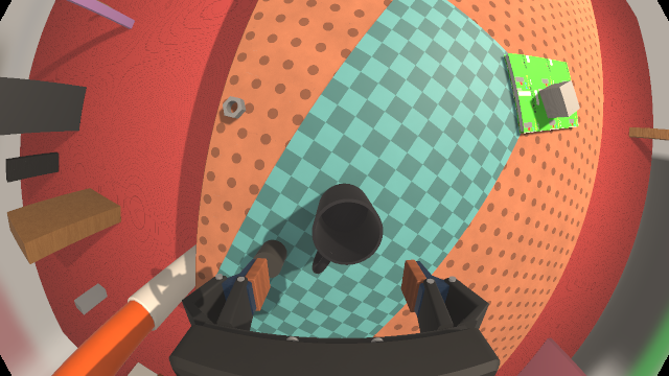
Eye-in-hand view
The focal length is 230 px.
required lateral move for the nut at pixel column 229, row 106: Left.
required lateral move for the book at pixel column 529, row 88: Right.
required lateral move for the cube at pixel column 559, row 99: Right.
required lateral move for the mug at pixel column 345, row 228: Right.
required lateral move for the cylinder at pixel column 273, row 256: Left.
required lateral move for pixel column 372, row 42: Right.
